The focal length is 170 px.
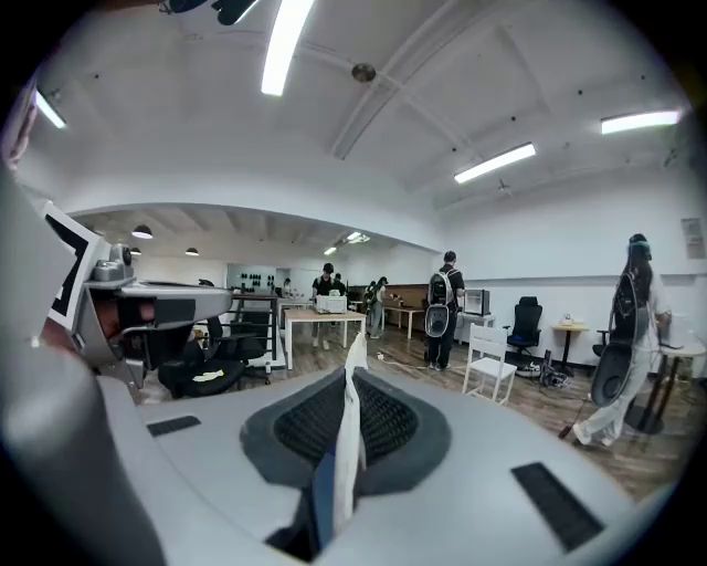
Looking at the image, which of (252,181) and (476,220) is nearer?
(252,181)

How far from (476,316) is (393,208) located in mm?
2428

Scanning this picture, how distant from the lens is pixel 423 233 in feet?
10.32

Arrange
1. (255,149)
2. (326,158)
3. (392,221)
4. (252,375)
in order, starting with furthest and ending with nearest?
1. (392,221)
2. (326,158)
3. (255,149)
4. (252,375)

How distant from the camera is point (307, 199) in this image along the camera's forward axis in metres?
2.12

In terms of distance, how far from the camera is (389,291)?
516.2cm

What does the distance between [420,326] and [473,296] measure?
1.74m

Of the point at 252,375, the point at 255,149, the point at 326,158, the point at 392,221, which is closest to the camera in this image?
the point at 252,375

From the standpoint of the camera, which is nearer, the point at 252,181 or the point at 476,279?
the point at 252,181

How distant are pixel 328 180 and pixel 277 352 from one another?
8.699ft

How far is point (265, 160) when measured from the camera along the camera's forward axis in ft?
6.01

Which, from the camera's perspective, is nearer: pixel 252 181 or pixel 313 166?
pixel 252 181

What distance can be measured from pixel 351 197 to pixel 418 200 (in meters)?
1.57

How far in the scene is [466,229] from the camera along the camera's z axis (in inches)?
118.64

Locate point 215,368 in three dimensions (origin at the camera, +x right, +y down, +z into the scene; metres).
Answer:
(-1.006, 0.609, 0.937)

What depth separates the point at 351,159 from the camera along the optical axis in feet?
7.96

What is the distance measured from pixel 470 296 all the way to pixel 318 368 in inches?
115.75

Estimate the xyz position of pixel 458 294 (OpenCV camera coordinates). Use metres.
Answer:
(1.427, 0.127, 2.049)

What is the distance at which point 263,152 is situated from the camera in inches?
71.12

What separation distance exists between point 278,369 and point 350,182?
9.538ft

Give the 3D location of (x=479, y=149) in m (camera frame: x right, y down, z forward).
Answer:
(1.853, -1.992, 1.695)

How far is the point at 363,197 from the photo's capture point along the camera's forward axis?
8.284 feet

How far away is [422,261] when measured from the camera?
4101 millimetres
